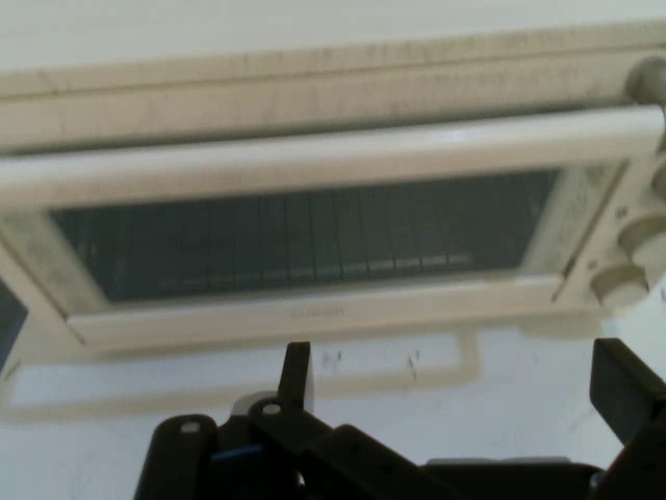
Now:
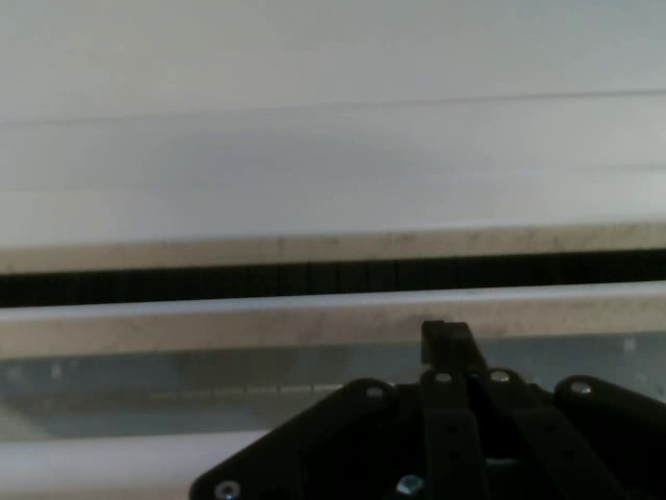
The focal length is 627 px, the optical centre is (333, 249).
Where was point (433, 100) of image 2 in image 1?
out of view
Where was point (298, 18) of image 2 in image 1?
out of view
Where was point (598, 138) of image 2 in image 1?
out of view
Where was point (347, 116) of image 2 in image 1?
out of view
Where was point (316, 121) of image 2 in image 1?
out of view
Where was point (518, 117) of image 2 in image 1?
out of view
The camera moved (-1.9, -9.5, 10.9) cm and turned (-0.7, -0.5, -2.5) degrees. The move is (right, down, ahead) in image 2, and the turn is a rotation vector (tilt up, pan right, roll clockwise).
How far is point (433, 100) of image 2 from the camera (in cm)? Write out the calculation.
In image 1: out of view, so can't triangulate
Depth ≈ 23.1 cm
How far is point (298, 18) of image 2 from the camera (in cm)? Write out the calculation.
In image 1: out of view, so can't triangulate
Depth ≈ 25.6 cm
